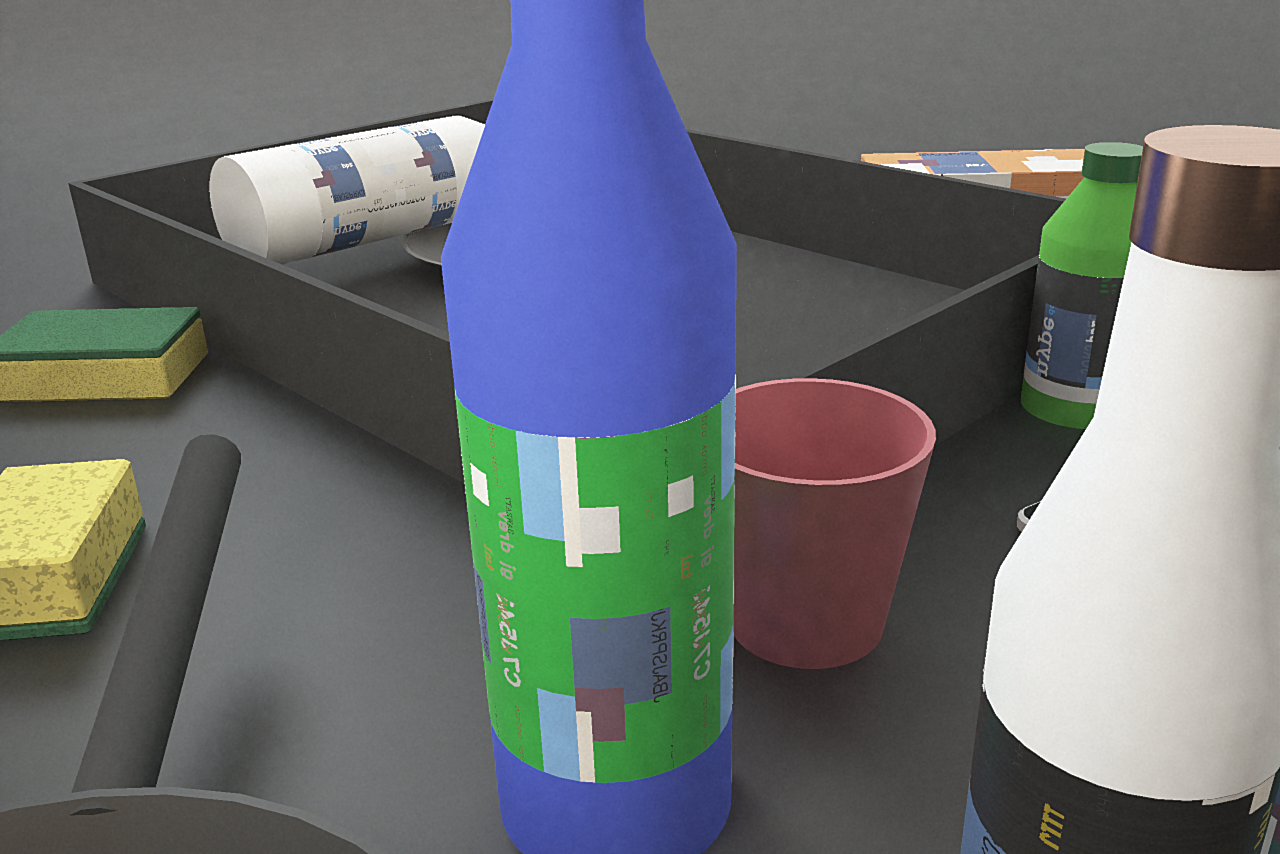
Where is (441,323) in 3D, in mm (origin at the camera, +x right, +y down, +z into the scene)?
(-130, -68, 766)

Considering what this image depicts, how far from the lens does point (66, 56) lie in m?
1.897

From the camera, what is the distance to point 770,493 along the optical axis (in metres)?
0.398

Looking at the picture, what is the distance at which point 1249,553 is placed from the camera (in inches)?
8.17

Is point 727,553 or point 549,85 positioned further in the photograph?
point 727,553

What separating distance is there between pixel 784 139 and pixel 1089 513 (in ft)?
3.474

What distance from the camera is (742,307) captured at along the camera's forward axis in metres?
0.777

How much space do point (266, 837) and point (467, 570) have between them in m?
0.195

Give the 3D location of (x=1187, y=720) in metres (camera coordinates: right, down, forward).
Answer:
(0.099, 0.053, 0.212)

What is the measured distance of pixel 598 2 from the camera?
0.862 feet

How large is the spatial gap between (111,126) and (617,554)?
4.282ft

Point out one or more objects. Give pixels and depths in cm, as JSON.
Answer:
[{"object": "sponge", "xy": [100, 354], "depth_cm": 66.4}, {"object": "bottle", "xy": [343, 189], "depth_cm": 78.3}]

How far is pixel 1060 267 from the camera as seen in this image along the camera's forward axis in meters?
0.586

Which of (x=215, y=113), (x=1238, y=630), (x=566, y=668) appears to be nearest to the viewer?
(x=1238, y=630)

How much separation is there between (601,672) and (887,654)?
0.169 m

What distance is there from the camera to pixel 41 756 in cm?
40.9

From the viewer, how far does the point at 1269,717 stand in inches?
8.46

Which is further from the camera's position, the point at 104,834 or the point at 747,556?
the point at 747,556
